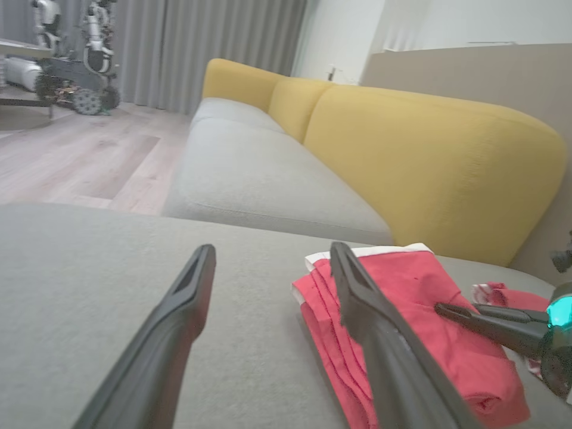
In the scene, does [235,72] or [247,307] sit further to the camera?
[235,72]

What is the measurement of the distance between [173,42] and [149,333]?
12.227 ft

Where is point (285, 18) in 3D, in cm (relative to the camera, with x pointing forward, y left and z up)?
(323.7, 1.2, 213.2)

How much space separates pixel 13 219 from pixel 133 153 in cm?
155.7

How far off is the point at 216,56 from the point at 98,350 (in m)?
3.591

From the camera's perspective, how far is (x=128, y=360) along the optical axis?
5.8cm

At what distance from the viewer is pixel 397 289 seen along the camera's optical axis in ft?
0.917

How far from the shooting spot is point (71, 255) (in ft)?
0.959

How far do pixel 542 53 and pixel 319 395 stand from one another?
1101 mm

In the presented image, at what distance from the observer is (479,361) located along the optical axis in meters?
0.221

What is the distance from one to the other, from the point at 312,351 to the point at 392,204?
0.657 m

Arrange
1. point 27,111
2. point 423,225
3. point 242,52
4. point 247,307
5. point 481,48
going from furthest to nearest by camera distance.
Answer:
1. point 242,52
2. point 27,111
3. point 481,48
4. point 423,225
5. point 247,307

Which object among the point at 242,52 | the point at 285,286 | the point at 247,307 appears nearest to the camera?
the point at 247,307

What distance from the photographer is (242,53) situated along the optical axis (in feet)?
10.770

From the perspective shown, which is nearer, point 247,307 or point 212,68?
point 247,307

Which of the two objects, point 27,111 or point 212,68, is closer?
point 27,111

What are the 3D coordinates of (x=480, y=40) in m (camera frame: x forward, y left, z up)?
(1.342, -0.868, 0.779)

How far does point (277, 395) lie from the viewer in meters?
0.213

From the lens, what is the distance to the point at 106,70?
93.21 inches

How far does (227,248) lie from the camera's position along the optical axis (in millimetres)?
382

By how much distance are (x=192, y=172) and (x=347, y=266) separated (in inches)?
26.50

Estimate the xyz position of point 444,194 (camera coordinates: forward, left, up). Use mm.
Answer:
(691, -365, 45)

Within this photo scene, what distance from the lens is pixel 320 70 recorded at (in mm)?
2508
